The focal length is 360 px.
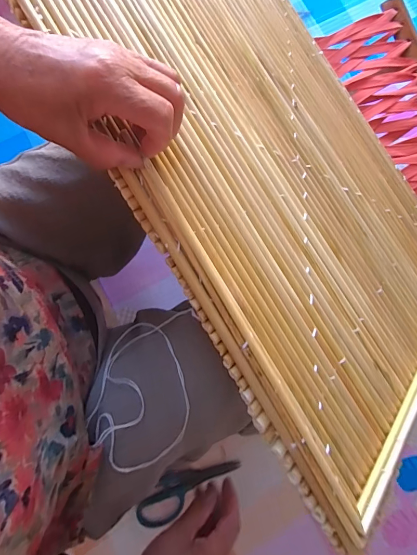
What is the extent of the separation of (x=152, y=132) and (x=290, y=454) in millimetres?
233

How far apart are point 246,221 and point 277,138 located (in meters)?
0.106

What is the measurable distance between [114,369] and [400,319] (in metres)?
0.282

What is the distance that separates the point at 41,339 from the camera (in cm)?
30.0

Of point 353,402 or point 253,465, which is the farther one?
point 253,465

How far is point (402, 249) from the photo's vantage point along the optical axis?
0.389 meters

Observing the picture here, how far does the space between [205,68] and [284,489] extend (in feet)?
2.222

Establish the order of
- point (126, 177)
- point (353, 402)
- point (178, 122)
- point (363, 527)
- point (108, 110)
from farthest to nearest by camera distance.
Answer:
point (353, 402) → point (363, 527) → point (126, 177) → point (178, 122) → point (108, 110)

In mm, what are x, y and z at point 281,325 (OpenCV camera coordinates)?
(56, 31, 283)

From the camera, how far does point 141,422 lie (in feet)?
1.109

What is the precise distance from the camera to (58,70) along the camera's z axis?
17.5 cm

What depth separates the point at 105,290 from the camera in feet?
2.167

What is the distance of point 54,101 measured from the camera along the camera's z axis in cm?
18.0

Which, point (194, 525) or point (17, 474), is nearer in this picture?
point (17, 474)

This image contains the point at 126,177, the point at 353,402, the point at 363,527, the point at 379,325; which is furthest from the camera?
the point at 379,325

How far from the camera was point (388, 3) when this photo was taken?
0.409m

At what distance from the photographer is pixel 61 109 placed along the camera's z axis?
0.605 ft

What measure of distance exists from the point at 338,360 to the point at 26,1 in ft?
1.197

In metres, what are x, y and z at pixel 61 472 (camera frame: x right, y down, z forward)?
(-0.101, 0.127, 0.286)

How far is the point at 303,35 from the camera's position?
39.2cm

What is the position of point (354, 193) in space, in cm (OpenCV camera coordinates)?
(15.9, -9.5, 37.0)

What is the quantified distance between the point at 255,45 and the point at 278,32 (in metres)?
0.054

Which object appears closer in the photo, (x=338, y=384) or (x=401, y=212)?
(x=338, y=384)
